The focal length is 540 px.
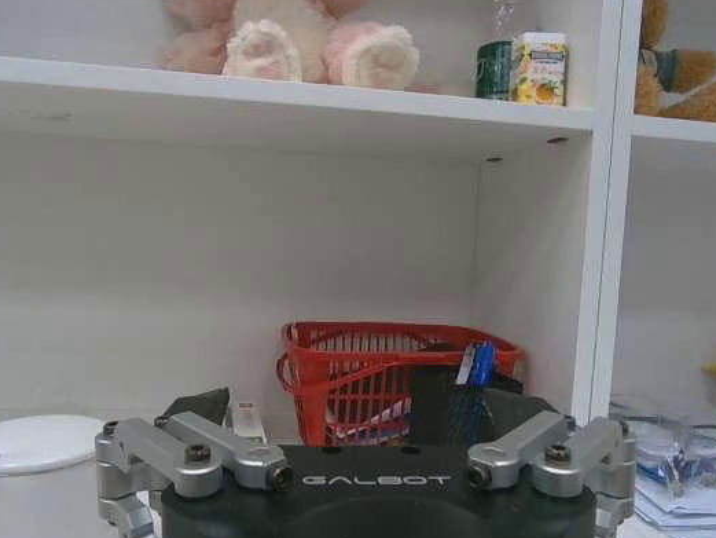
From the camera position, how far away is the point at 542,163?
1.842ft

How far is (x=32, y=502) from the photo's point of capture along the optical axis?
0.27 meters

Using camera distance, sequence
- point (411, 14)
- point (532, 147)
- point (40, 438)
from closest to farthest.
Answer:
1. point (40, 438)
2. point (532, 147)
3. point (411, 14)

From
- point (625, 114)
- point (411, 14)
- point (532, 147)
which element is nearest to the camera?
point (625, 114)

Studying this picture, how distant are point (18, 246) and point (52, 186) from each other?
0.267 feet

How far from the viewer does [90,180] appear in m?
0.62

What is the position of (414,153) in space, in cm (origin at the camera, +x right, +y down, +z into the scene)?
(6.6, -13.6, 63.9)

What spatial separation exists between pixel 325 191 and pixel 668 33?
0.53 metres

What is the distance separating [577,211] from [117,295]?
0.51 meters

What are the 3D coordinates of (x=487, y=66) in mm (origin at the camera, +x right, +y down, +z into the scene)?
(134, -211, 566)

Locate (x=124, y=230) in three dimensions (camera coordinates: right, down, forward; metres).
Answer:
(-0.278, -0.046, 0.627)

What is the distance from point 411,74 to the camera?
0.49m

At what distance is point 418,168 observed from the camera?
692 millimetres

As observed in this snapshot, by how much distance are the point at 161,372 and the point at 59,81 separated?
0.37m

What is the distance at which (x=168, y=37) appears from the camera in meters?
0.62

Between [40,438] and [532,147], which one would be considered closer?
[40,438]

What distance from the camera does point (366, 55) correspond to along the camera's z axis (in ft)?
1.54

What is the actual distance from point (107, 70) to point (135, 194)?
0.25 m

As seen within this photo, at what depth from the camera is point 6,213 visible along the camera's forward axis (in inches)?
23.63

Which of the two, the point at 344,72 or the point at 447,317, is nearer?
the point at 344,72

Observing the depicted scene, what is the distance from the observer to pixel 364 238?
68.4 cm

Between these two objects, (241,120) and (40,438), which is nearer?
(40,438)

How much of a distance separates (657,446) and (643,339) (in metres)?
0.30
